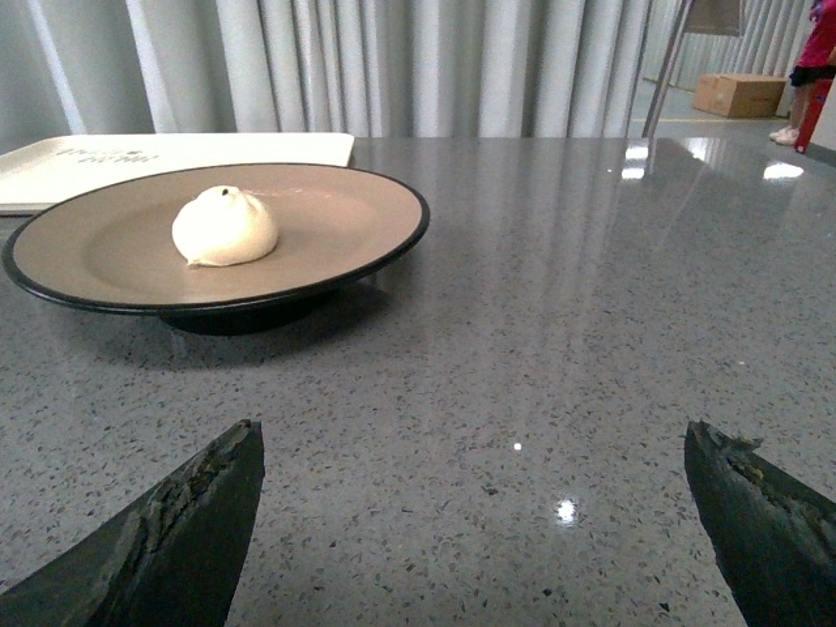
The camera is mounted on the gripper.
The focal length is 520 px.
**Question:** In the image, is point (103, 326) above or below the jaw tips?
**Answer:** Above.

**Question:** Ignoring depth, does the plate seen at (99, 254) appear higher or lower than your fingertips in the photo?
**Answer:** Higher.

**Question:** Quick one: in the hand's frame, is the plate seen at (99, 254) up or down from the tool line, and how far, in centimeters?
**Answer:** Down 4.6cm.

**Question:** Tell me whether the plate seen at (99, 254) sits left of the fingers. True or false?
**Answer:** True.

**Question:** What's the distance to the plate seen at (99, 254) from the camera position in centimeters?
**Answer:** Approximately 29.7cm.

